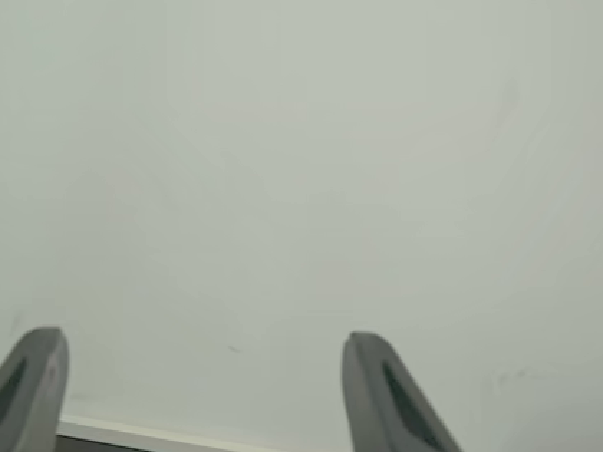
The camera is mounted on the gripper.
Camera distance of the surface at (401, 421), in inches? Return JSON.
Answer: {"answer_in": 4}
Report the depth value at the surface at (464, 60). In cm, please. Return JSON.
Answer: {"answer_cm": 65}
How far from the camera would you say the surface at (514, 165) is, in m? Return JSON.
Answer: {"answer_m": 0.67}
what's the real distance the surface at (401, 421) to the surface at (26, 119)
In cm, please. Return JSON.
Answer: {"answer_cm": 73}
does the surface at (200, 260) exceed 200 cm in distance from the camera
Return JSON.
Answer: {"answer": false}
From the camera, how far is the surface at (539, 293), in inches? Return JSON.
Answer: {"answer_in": 28}
